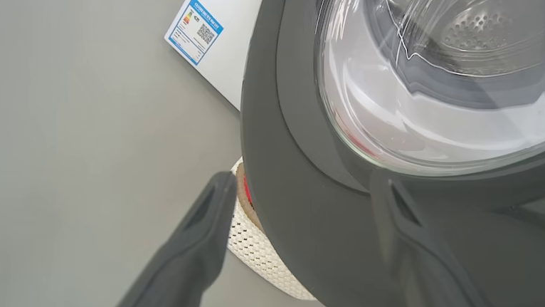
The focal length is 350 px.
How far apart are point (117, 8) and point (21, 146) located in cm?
28.3

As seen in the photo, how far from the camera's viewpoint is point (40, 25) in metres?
0.523

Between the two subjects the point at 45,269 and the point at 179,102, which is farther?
the point at 179,102

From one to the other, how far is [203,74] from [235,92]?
0.229 feet

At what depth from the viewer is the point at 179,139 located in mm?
606

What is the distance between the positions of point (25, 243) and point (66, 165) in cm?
10.8

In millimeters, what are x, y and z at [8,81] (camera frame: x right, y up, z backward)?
(-350, 96, -477)

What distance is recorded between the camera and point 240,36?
572 millimetres

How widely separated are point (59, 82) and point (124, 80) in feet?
0.304

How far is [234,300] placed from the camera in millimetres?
574

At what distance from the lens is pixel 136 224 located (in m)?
0.519

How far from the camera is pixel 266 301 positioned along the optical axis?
610mm

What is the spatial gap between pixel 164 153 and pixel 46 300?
25.1cm

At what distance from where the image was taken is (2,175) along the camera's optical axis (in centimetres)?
44.3

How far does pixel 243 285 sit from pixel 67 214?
0.288 metres

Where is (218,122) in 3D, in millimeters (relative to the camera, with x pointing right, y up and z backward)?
(-102, 60, -670)

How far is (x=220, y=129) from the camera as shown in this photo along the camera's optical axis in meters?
0.670

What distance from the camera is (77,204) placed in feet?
1.578

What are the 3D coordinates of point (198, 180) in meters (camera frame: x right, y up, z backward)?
(-0.125, -0.046, -0.604)
